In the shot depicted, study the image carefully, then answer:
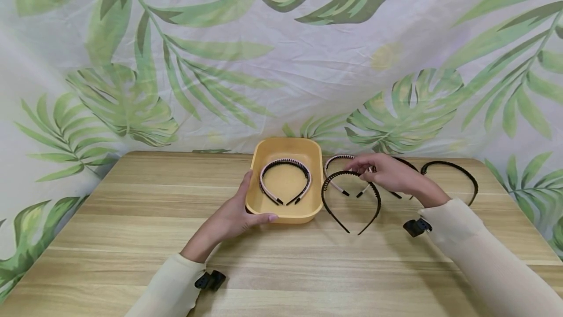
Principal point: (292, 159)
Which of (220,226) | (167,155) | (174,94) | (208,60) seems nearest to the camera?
(220,226)

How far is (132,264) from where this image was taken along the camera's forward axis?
40.0cm

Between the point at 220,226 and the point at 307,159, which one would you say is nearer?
the point at 220,226

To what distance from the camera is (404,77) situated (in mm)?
425

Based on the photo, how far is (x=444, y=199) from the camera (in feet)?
1.075

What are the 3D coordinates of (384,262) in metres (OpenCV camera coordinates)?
(0.177, 0.220, 0.410)

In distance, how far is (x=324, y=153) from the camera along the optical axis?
0.594m

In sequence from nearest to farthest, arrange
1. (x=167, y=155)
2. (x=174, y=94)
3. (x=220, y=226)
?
(x=220, y=226), (x=174, y=94), (x=167, y=155)

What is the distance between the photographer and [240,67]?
0.399 m

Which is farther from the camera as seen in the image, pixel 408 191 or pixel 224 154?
pixel 224 154

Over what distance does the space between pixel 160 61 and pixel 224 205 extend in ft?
1.020

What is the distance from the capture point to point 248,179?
1.455 ft

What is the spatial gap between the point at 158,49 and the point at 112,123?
0.819 feet

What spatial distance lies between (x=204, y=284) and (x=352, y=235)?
0.287 metres

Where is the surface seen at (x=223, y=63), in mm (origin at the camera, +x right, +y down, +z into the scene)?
(-126, -197, 394)

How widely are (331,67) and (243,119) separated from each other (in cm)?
23.1

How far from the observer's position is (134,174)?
55.2 cm

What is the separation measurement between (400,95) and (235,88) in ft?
1.142

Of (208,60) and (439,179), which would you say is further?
(439,179)

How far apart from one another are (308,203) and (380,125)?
267mm

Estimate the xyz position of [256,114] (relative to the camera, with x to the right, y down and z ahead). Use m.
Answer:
(-0.079, -0.110, 0.482)

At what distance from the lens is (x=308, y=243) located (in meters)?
0.431

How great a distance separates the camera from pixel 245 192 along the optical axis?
42.3 centimetres
